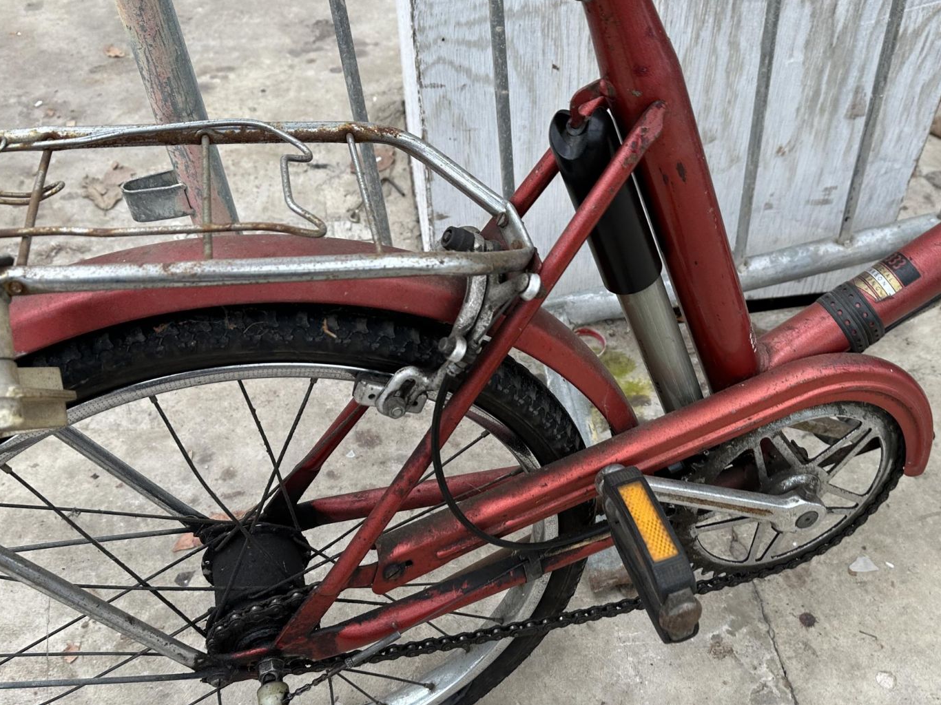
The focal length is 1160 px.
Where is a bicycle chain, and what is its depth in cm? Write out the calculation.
Position in the image: (570, 615)
Endpoints: (290, 694), (893, 487)
Size in the image = √((893 − 290)² + (694 − 487)²) = 638 px
Real size ≈ 50.4 cm
Depth = focal length × real size ÷ size in the image = 1160 × 50.4 ÷ 638 = 91.6 cm
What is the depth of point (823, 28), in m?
1.176
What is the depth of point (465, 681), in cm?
98.8
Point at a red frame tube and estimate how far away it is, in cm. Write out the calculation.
Position in the image: (474, 378)
Endpoints: (288, 648), (661, 104)
Size in the image = √((661 − 288)² + (648 − 104)²) = 660 px
Real size ≈ 41.7 cm
Depth = focal length × real size ÷ size in the image = 1160 × 41.7 ÷ 660 = 73.3 cm
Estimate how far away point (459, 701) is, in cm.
99.3
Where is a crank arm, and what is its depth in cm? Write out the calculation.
Position in the image: (740, 502)
Endpoints: (648, 485), (822, 516)
Size in the image = √((822 − 648)² + (516 − 485)²) = 177 px
Real size ≈ 13.2 cm
Depth = focal length × real size ÷ size in the image = 1160 × 13.2 ÷ 177 = 86.5 cm
